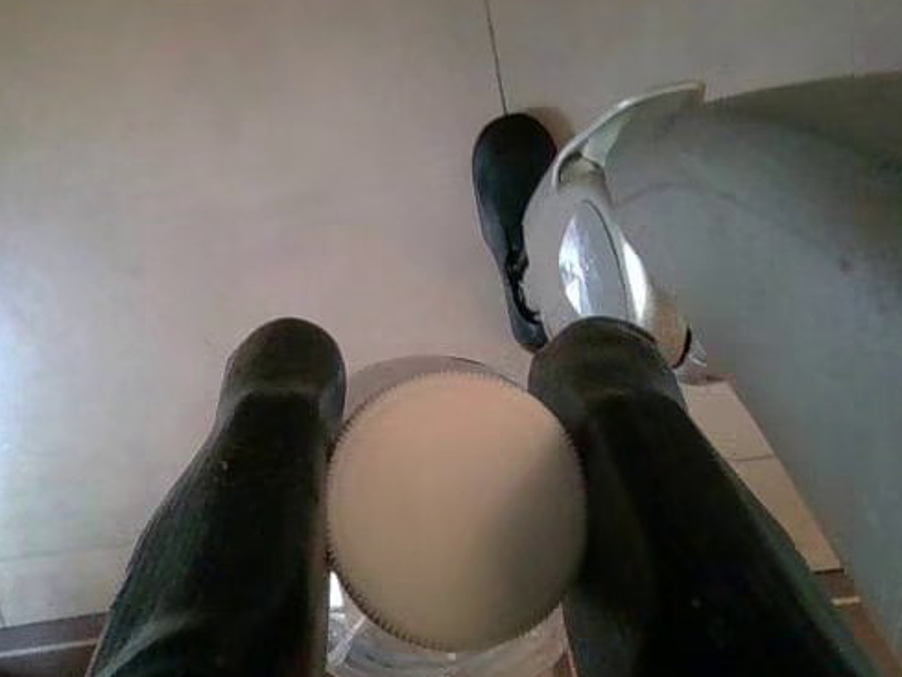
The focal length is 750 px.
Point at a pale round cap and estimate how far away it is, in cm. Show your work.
Location: (458, 506)
Edge pixels: (457, 373), (457, 650)
Apparent span = 650 - 373 = 277 px
Actual span ≈ 2.7 cm
Distance = focal length · actual span / apparent span = 750 · 2.7 / 277 = 7.3 cm
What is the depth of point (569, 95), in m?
0.596
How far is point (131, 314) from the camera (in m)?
0.643
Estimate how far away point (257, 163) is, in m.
0.606
